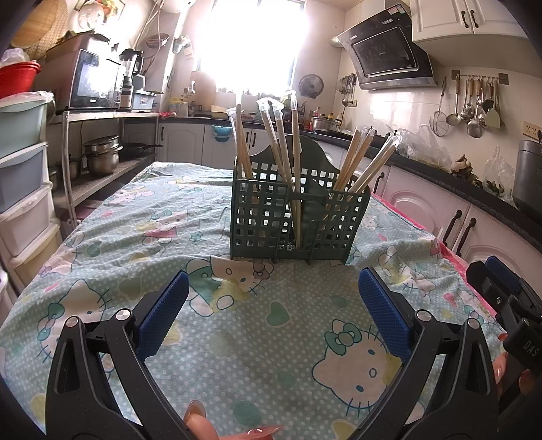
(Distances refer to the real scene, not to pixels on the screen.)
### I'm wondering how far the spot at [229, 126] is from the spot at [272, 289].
1.678 m.

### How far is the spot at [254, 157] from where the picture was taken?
0.286 m.

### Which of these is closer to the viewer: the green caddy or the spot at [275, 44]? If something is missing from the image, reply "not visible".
The green caddy.

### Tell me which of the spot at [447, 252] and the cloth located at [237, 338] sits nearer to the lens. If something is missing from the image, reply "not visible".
The cloth located at [237, 338].

